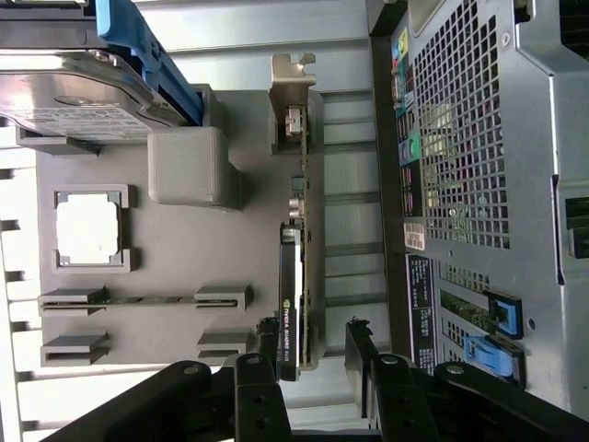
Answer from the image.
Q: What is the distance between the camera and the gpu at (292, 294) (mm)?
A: ~203mm
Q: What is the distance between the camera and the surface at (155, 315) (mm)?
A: ~276mm
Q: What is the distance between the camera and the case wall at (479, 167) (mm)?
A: ~159mm
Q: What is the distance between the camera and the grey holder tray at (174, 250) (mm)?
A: ~276mm
